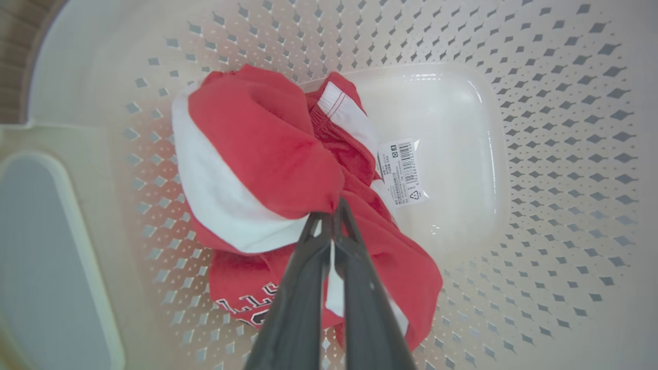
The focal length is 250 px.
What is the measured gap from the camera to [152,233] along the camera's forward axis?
130 mm

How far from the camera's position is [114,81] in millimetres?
110

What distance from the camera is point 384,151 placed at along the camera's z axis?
24.6 cm

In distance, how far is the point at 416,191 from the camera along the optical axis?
25.2 cm

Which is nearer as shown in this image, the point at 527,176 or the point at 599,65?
the point at 599,65

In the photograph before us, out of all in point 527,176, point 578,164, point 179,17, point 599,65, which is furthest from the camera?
point 527,176

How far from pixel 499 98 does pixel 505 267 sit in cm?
14.9

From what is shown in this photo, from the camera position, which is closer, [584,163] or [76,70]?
[76,70]

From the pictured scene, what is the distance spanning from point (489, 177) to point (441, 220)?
0.06 meters

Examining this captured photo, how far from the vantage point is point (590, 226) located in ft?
0.53

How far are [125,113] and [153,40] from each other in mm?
39

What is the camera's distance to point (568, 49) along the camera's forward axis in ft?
0.52

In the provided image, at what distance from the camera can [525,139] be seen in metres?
0.21

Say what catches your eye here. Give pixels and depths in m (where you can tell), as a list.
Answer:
- sticker [403, 171]: 0.251 m
- clothing [262, 133]

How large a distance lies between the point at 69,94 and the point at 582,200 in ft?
0.97

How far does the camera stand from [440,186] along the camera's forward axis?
0.830 feet

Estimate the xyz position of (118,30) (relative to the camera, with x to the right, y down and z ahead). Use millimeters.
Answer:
(-92, -72, 102)

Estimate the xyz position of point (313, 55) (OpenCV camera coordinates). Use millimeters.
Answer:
(-13, -111, 195)
